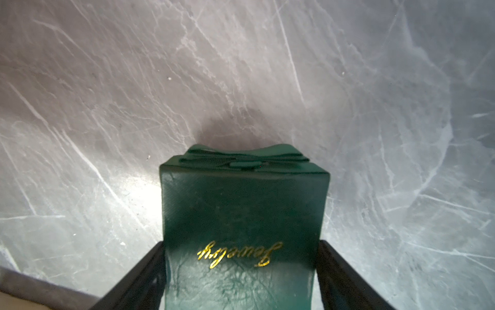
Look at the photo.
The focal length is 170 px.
the dark green jewelry box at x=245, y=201 in-plane fingertip correction: right 0.00m, then up 0.03m
the dark green jewelry box depth estimate: 0.09m
